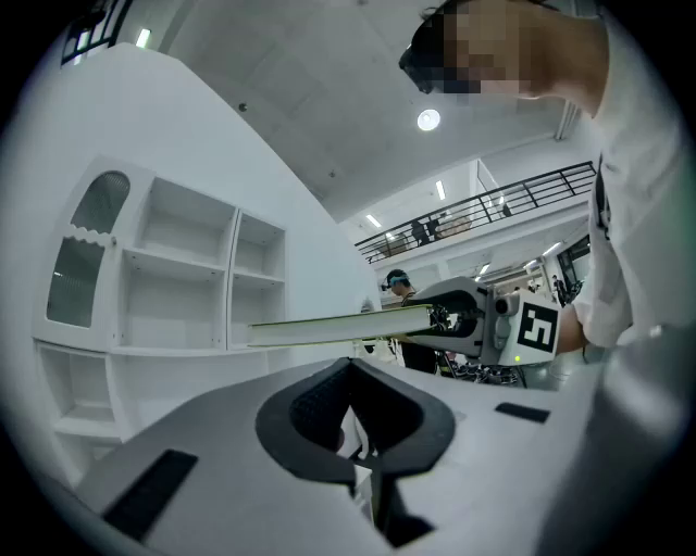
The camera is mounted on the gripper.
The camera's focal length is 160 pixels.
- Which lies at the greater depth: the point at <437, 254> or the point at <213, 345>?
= point at <437, 254>
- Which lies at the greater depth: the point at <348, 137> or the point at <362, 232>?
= point at <362, 232>
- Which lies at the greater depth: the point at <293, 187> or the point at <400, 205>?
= point at <400, 205>
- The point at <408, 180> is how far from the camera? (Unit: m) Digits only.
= 4.11
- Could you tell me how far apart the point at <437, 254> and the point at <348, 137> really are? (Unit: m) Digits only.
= 3.50
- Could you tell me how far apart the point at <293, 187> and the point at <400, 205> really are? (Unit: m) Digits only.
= 4.63
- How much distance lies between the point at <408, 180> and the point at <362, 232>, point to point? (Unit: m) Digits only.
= 2.33
